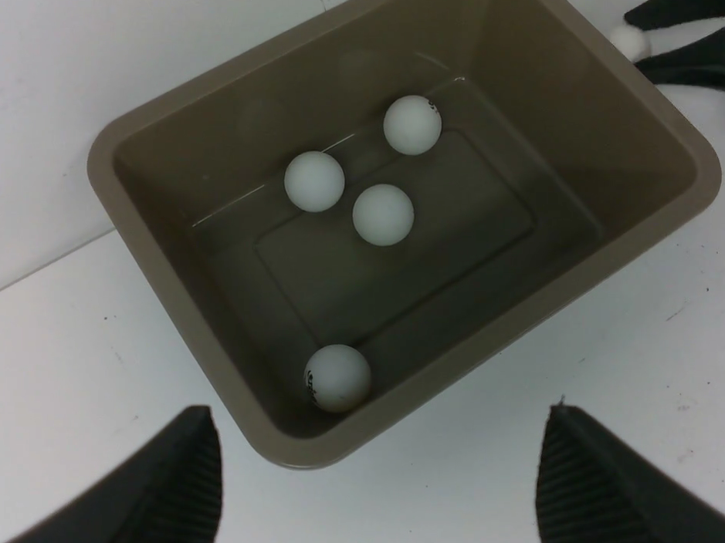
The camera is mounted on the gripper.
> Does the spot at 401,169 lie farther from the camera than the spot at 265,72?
yes
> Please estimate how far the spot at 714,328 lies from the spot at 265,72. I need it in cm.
32.6
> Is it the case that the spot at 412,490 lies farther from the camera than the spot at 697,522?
yes
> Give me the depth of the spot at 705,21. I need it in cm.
55.5
